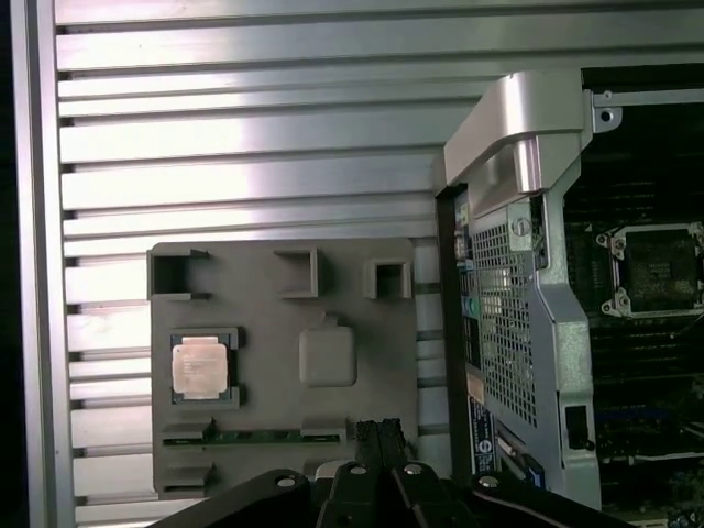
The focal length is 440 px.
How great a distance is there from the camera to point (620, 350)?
1.152 feet

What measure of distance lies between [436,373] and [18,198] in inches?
15.24

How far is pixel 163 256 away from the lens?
1.100 feet

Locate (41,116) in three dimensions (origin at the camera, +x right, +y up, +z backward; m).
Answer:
(-0.262, 0.129, -0.366)

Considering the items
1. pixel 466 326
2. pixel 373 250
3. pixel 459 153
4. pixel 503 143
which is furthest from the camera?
pixel 373 250

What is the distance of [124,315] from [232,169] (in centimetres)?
15.2

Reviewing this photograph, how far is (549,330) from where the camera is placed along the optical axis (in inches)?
8.05

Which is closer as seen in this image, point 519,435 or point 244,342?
point 519,435

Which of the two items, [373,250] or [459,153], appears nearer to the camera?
[459,153]

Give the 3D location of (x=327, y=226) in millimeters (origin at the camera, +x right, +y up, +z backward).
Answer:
(-19, 36, -370)

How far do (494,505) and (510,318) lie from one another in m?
0.17

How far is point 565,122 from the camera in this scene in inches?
7.99

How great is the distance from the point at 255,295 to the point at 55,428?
0.659 feet

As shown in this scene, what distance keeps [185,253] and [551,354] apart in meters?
0.25

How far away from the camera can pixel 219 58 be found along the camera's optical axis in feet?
1.22

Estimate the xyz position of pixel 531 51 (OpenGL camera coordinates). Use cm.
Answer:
(15.9, 19.0, -37.8)

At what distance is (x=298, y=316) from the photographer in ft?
1.19

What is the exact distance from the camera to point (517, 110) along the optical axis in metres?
0.21

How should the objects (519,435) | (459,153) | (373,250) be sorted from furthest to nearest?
(373,250)
(459,153)
(519,435)

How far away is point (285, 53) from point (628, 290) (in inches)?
13.70

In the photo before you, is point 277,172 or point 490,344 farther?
point 277,172

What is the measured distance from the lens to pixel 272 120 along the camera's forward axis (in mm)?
371

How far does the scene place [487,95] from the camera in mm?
223
